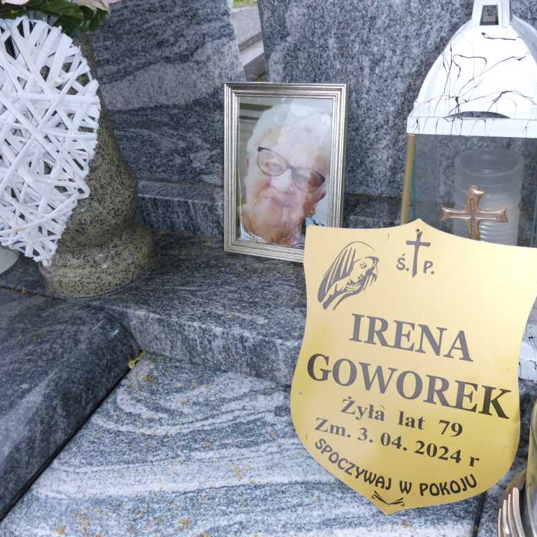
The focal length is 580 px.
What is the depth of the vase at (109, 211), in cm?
65.3
